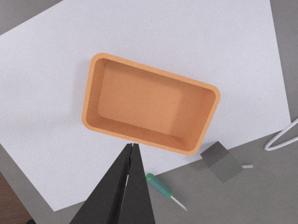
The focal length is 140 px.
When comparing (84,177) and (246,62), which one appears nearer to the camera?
(246,62)

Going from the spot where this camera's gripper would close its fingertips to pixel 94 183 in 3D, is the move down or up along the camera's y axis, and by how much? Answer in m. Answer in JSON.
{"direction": "down", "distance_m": 0.139}

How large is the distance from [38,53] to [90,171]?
0.906 feet

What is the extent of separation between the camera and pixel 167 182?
1.165ft

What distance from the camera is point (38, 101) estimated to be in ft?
0.981

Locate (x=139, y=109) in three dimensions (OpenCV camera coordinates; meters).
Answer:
(-0.019, -0.004, 0.299)

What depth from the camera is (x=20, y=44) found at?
269 mm

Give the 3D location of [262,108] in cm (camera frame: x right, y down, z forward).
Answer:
(24.0, -0.7, 29.8)

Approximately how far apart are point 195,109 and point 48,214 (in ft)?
1.577

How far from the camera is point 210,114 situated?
241 mm

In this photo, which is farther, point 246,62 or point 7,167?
point 7,167

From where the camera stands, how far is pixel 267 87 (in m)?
0.287

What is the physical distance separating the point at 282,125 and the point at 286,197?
211mm

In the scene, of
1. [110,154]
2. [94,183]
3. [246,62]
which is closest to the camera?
[246,62]

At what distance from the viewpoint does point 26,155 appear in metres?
0.335

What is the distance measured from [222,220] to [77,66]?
1.737ft

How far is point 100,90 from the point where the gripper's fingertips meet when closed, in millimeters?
184

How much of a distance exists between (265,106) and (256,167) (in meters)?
0.152

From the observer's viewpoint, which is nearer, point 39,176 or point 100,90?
point 100,90

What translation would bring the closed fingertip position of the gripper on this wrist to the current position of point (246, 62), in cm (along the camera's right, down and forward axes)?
(20.6, -13.6, 13.0)

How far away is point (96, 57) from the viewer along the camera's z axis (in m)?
0.217

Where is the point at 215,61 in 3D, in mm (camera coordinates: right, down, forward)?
(129, -97, 274)

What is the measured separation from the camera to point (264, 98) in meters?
0.292

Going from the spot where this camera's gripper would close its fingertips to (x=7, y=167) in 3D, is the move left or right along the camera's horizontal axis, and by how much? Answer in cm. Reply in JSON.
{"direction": "left", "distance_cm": 33.2}

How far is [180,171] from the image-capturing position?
0.345 meters

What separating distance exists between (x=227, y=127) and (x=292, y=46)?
19.4 centimetres

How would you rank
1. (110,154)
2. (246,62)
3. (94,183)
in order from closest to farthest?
(246,62) → (110,154) → (94,183)
